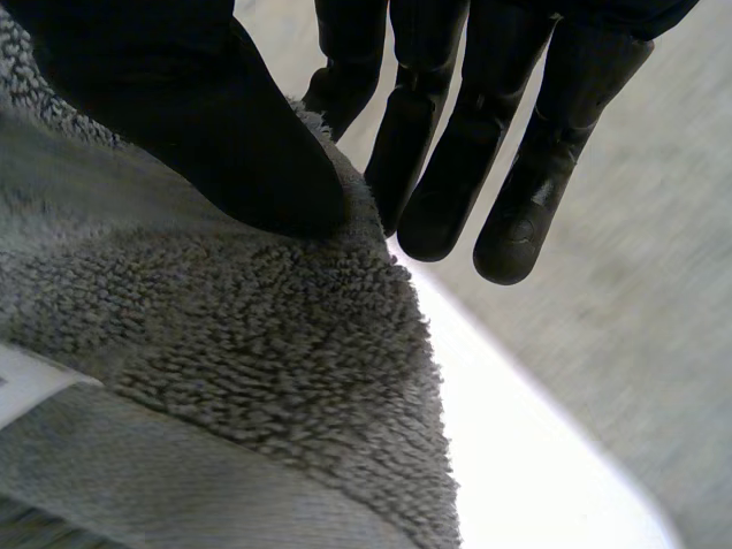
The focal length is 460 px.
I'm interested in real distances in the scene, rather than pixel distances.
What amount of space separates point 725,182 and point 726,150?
0.106 ft

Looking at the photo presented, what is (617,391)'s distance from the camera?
0.536 metres

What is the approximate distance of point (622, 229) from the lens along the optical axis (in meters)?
0.508

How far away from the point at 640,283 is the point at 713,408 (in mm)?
157

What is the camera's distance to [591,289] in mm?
530

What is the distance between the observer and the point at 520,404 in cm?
51.2

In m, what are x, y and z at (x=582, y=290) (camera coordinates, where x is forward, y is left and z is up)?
(0.534, -0.255, -0.019)

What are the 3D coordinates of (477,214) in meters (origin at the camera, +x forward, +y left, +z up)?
(0.569, -0.139, 0.075)

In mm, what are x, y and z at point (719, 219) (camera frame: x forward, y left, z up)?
(472, -370, 58)

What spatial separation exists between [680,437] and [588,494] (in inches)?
6.45

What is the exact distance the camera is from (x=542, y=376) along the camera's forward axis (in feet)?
1.859

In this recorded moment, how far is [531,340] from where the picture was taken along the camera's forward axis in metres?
0.565

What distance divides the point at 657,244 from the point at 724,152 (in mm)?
109

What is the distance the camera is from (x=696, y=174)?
0.473 m

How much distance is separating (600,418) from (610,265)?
18.7 cm

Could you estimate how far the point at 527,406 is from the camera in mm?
520

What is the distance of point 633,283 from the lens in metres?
0.513

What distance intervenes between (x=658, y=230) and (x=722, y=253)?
0.207ft
